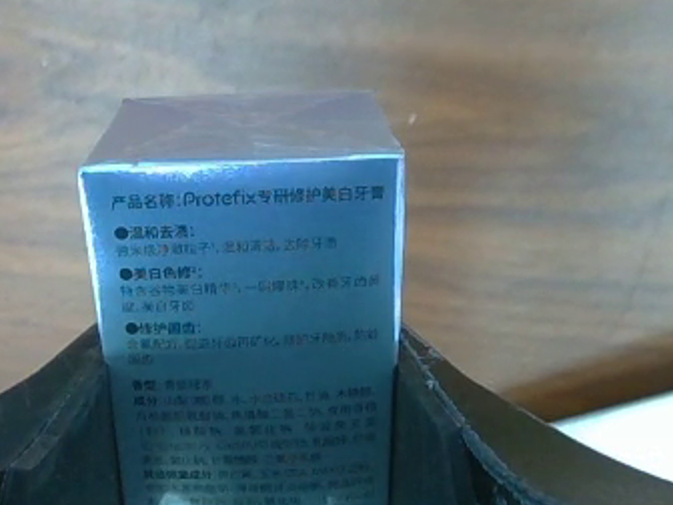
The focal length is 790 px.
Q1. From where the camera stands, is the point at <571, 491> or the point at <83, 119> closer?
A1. point at <571, 491>

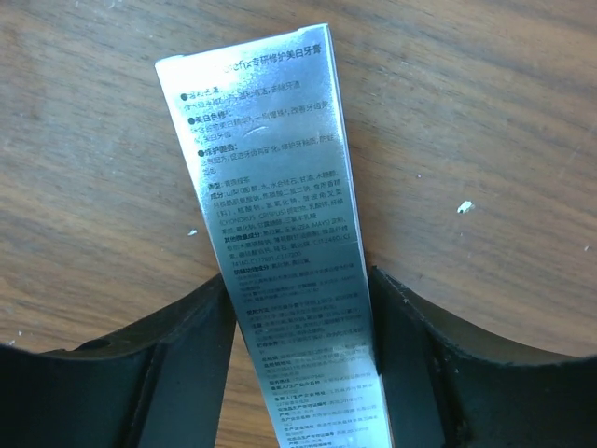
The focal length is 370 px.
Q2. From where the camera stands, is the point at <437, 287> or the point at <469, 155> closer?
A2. point at <469, 155>

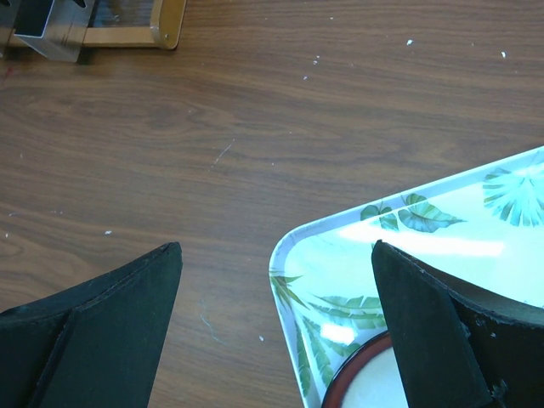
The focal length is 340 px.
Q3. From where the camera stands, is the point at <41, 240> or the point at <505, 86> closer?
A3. point at <505, 86>

